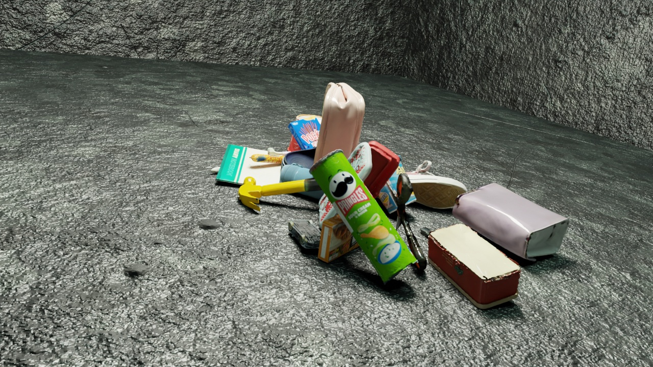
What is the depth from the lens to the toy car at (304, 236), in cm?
88.8
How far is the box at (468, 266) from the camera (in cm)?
83.1
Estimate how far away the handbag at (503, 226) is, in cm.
101.6
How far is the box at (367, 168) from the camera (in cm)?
91.9
